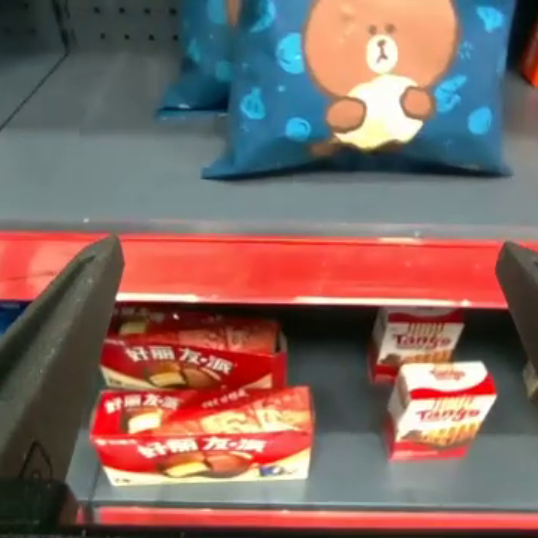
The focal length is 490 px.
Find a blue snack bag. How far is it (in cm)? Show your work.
Position in the image: (365, 84)
Opposite edges: (230, 89), (501, 89)
Apparent span = 501 − 230 = 271 px
Physical span ≈ 16.4 cm
Distance = focal length × physical span ÷ apparent span = 490 × 16.4 ÷ 271 = 29.7 cm
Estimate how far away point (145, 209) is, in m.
0.306
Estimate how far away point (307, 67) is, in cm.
27.8
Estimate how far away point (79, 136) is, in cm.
37.4
